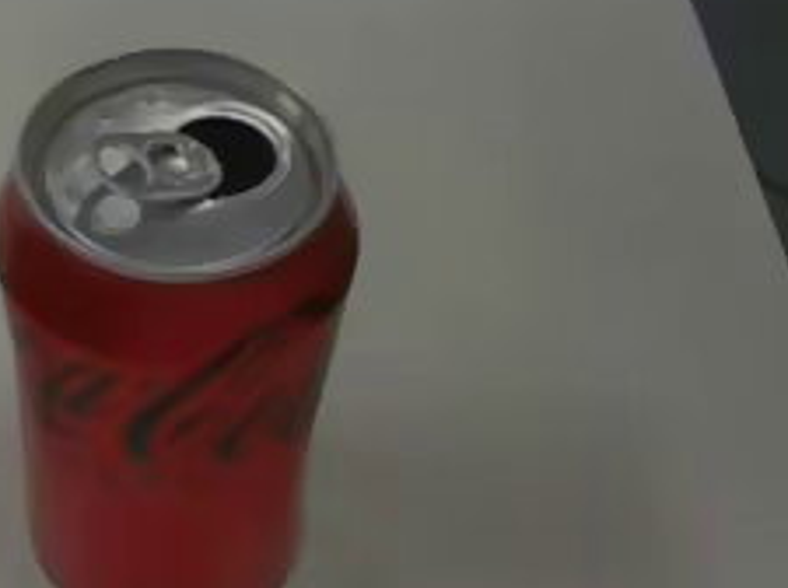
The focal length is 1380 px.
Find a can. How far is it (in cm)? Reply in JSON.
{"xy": [173, 344], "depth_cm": 22.6}
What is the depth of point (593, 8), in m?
0.46
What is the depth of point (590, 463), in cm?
35.0
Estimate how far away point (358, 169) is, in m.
0.41
